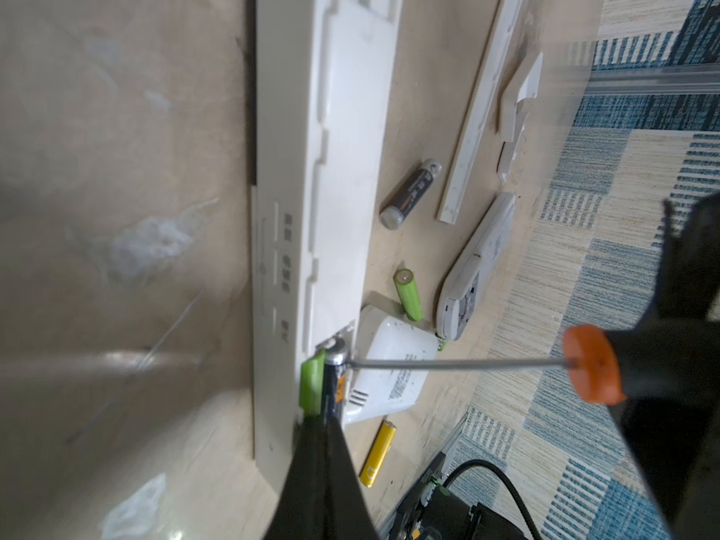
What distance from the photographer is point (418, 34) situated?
0.12 metres

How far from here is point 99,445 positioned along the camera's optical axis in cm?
6.3

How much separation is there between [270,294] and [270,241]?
0.047 ft

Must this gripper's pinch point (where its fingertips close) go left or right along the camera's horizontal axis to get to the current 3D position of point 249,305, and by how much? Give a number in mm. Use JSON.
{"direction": "left", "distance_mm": 20}

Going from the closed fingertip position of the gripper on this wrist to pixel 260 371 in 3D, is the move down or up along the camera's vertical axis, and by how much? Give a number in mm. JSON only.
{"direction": "up", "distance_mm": 18}

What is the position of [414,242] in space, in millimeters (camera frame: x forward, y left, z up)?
(178, -29, 15)

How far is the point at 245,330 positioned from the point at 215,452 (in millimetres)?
41

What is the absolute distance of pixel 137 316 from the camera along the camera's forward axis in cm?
6.2

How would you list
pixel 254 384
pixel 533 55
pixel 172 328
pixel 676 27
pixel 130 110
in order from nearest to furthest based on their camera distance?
pixel 130 110 < pixel 172 328 < pixel 254 384 < pixel 533 55 < pixel 676 27

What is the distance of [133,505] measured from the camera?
0.08 meters

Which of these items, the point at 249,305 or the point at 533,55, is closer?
the point at 249,305

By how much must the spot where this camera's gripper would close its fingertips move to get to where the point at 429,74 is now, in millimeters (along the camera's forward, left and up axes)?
(41, -43, 128)

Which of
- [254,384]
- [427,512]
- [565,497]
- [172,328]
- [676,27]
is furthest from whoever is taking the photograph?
[565,497]

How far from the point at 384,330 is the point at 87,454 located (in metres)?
0.11

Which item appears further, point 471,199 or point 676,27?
point 676,27

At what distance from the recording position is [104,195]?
0.05 meters

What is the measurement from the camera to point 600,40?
61.4cm

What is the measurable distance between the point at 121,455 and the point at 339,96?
9.4 centimetres

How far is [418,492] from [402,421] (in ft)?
0.78

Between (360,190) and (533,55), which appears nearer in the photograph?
(360,190)

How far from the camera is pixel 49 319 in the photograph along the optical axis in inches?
1.92

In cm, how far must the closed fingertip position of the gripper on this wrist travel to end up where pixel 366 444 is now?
14.2

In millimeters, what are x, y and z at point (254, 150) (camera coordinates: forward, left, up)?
(74, 27, 29)

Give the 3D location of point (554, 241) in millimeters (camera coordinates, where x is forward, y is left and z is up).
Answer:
(714, -412, 59)

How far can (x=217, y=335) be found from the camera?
0.08 metres

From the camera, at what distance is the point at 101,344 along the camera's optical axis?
58 mm

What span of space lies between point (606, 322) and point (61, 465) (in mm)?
810
